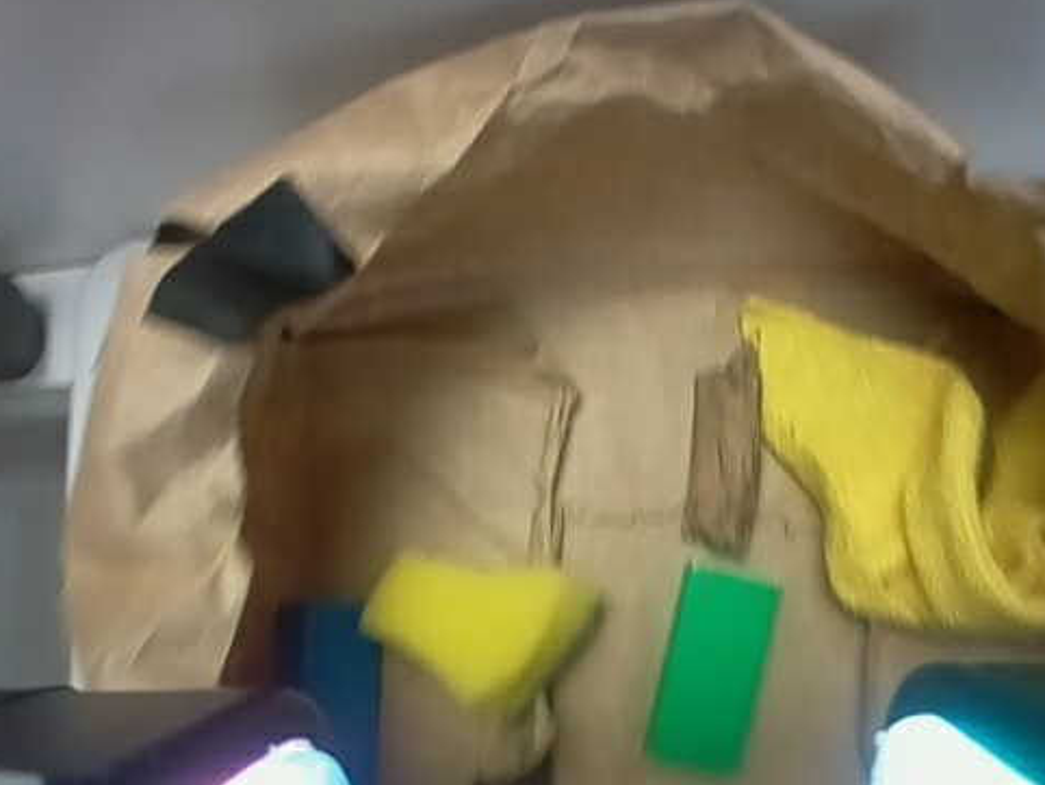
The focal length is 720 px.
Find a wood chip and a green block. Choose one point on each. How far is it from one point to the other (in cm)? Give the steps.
Wood chip: pixel (725, 449), depth ≈ 22.2 cm
Green block: pixel (712, 666), depth ≈ 22.1 cm
Offset in the image plane ≈ 6.7 cm
Depth offset = 22.2 - 22.1 = 0.1 cm
Straight-line distance = √(offset in the image plane² + depth offset²) = √(6.7² + 0.1²) = 6.7 cm
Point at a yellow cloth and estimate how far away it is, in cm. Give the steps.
Pixel: (905, 484)
Edge pixels: (883, 622), (942, 357)
Apparent span = √((942 - 883)² + (622 - 357)²) = 271 px
Real span ≈ 7.9 cm
Distance = focal length × real span / apparent span = 720 × 7.9 / 271 = 21.0 cm
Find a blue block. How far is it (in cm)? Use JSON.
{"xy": [330, 668], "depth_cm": 20.8}
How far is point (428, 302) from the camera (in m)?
0.238
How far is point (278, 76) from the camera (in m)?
0.179
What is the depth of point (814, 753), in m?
0.225
